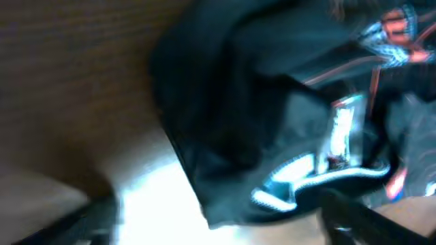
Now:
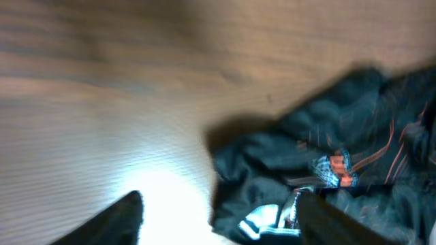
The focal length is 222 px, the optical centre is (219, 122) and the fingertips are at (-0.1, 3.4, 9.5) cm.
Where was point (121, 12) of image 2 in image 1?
out of view
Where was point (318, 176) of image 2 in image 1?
[373, 55]
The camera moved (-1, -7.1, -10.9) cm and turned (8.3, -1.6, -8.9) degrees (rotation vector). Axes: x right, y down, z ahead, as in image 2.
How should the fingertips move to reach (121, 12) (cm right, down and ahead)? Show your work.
Match in image 1: out of view, so can't triangulate
Depth ≈ 15.7 cm
Right of the camera = (x − centre x) × depth ÷ focal length = (121 − 219) × 15.7 ÷ 222 = -6.9 cm
Down from the camera = (y − centre y) × depth ÷ focal length = (12 − 122) × 15.7 ÷ 222 = -7.8 cm
From the fingertips = (right, down, depth) − fingertips = (-6.9, -7.8, 15.7) − (-0.1, 3.4, 9.5) = (-6.8, -11.2, 6.2) cm
Between the fingers? no
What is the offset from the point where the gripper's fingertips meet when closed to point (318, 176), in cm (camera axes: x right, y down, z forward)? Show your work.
Match in image 1: (373, 55)
Lens distortion: small
With the camera's turn undone = (373, 55) rotated by (-8.3, 1.6, 8.9) degrees = (384, 112)
Parallax in x = 384 − 318 = 66 px
Pixels from centre = 384 − 219 = 165 px
Depth = (focal length × move right − pixels from centre × move ahead) ÷ parallax = (222 × (-1) − 165 × (-10.9)) ÷ 66 = (-222 − (-1798.5)) ÷ 66 = 1576.5 ÷ 66 = 23.9 cm
Right of the camera = (x − centre x) × depth ÷ focal length = (318 − 219) × 23.9 ÷ 222 = 10.7 cm
Down from the camera = (y − centre y) × depth ÷ focal length = (176 − 122) × 23.9 ÷ 222 = 5.8 cm
From the fingertips = (right, down, depth) − fingertips = (10.7, 5.8, 23.9) − (-0.1, 3.4, 9.5) = (10.8, 2.4, 14.4) cm
Between the fingers? no
